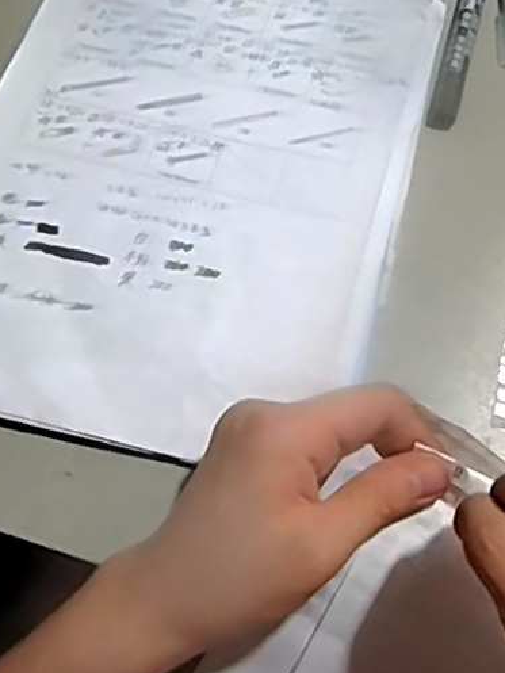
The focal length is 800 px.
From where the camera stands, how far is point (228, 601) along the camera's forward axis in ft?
0.961

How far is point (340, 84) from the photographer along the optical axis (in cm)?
42.7

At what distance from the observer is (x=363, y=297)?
15.26 inches

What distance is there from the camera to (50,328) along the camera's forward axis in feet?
1.285

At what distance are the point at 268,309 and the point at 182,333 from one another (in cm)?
4.2

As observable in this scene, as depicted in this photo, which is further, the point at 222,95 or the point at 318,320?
the point at 222,95

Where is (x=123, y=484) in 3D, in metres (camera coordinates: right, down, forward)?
(-0.056, 0.065, 0.375)

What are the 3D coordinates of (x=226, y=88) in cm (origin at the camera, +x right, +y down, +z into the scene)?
(-1.3, -13.4, 43.2)

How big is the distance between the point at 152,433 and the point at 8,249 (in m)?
0.119

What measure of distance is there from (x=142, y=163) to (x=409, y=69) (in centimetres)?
15.2

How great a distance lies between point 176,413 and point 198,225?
0.316ft

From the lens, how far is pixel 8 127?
0.429m

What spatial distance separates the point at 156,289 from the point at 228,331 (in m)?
0.041

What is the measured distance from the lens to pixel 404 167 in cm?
41.0

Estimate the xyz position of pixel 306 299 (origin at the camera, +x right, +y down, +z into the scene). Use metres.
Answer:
(0.027, -0.018, 0.388)

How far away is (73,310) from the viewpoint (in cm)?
39.6

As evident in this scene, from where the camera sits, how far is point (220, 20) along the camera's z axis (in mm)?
446

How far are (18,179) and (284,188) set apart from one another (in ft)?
0.440

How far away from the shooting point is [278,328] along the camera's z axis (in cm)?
38.5
